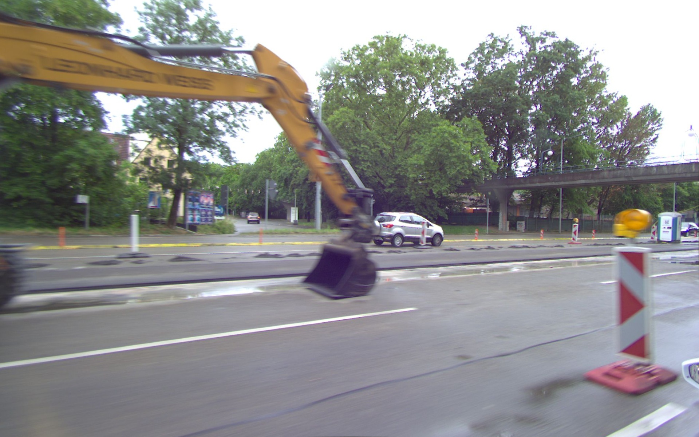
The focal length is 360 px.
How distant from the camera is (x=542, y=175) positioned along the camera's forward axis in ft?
117

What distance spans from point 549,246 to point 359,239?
14638 mm

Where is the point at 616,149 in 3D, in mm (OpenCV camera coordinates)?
(34103, -8927, 46194)

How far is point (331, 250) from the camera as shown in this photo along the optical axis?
755 cm

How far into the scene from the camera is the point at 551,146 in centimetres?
4368

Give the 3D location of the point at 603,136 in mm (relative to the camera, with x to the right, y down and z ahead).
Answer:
(35546, -11537, 50676)

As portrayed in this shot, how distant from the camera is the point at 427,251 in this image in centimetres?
1411

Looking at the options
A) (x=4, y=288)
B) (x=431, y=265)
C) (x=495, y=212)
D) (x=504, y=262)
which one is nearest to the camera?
(x=4, y=288)

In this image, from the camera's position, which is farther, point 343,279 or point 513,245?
point 513,245

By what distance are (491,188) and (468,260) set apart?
35482 millimetres

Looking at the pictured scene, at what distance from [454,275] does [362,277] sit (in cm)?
324

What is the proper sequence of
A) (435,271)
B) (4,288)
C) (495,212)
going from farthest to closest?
(495,212), (435,271), (4,288)

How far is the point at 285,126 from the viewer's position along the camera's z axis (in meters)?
6.35

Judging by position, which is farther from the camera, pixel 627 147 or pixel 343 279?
pixel 627 147

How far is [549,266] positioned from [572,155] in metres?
36.8

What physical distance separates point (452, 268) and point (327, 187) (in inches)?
206

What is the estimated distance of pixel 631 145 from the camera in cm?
4591

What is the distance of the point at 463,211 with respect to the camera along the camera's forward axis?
50.4m

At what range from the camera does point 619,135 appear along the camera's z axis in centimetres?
4341

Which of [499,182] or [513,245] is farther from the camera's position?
[499,182]

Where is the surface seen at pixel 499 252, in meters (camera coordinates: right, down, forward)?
(6.05, 1.23, 14.73)

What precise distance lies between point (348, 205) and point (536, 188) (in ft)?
140

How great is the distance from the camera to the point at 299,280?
276 inches
